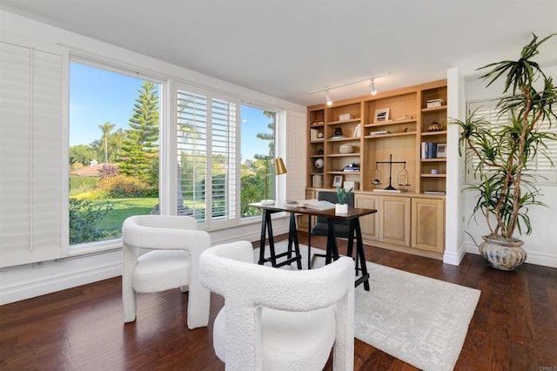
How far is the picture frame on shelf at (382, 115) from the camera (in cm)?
439.8
